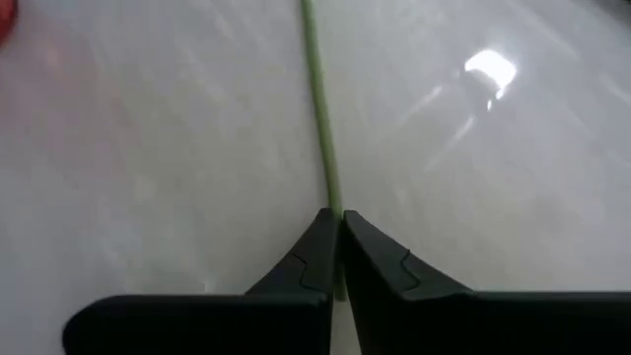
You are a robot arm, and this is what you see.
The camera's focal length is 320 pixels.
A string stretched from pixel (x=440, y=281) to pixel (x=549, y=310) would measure 1 in.
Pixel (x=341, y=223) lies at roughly 4 in from the camera.
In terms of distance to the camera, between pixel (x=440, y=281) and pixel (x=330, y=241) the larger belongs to pixel (x=330, y=241).
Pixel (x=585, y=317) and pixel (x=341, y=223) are 3 in apart.
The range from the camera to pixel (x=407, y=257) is 3 in.
